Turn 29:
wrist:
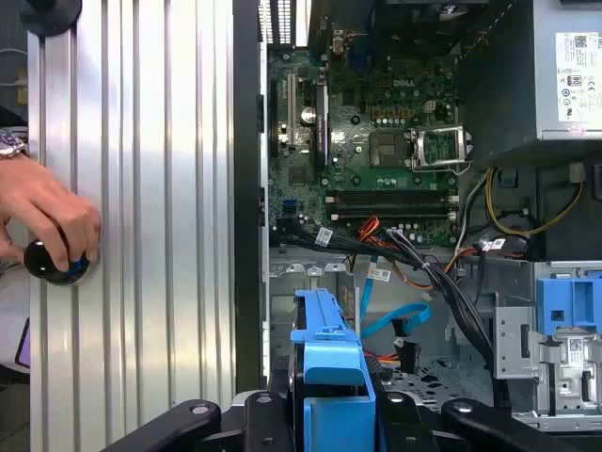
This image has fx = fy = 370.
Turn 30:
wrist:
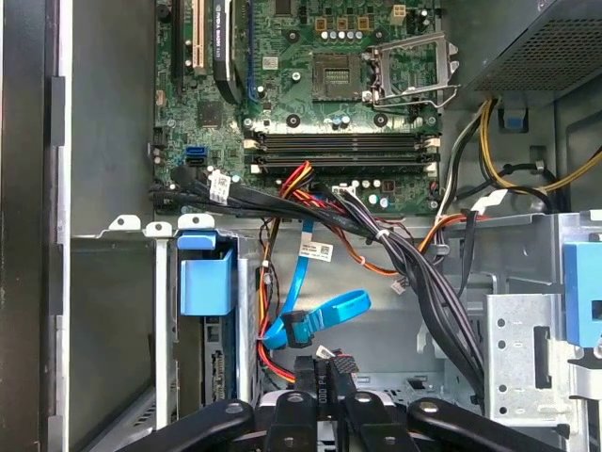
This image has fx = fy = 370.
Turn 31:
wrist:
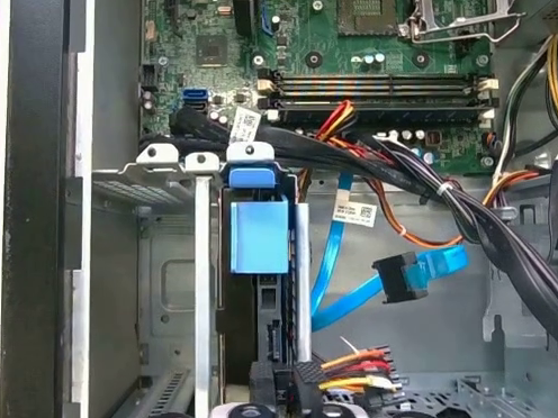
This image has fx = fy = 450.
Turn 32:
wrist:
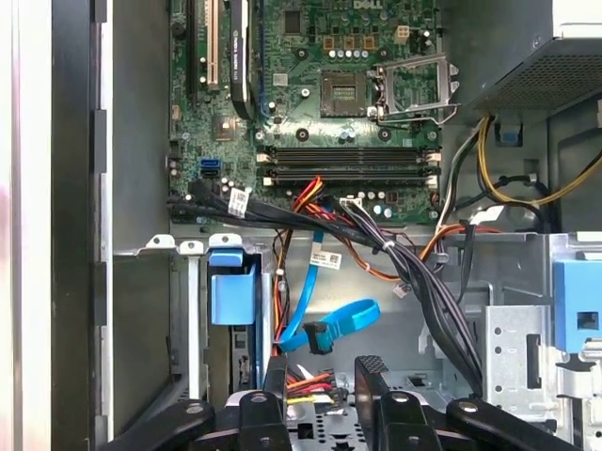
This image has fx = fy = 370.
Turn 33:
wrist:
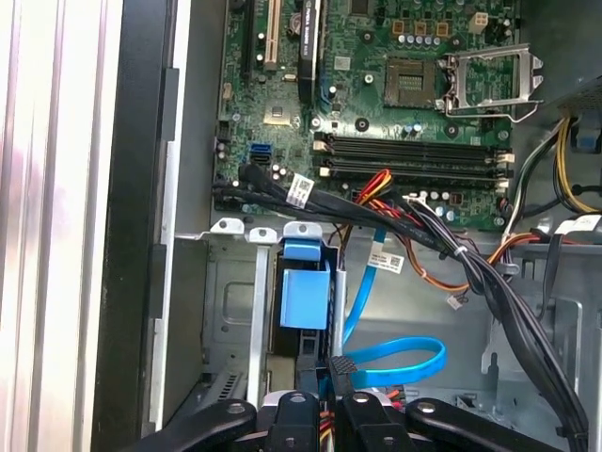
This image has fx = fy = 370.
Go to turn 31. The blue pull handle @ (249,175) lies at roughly 0.161 metres from the camera.
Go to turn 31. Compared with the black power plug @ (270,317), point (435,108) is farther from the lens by 0.118 metres.
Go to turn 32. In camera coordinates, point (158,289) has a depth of 0.319 metres.
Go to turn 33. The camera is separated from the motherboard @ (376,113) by 0.314 metres.
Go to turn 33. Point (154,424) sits 0.160 metres from the camera.
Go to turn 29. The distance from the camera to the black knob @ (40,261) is 0.419 metres.
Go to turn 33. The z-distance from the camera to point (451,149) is 0.304 metres.
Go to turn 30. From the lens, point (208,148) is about 0.321 metres away.
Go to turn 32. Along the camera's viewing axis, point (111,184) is 0.187 metres out.
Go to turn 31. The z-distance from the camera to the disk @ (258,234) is 0.164 metres.
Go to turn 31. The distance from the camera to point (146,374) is 0.305 metres.
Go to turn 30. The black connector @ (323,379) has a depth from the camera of 0.151 metres.
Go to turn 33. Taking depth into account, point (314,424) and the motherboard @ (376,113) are 0.270 metres apart.
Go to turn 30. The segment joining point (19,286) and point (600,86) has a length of 0.398 metres.
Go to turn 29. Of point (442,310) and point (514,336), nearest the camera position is point (514,336).
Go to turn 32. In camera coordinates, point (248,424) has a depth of 0.097 metres.
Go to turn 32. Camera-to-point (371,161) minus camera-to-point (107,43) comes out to 0.146 metres.
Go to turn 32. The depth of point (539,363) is 0.193 metres.
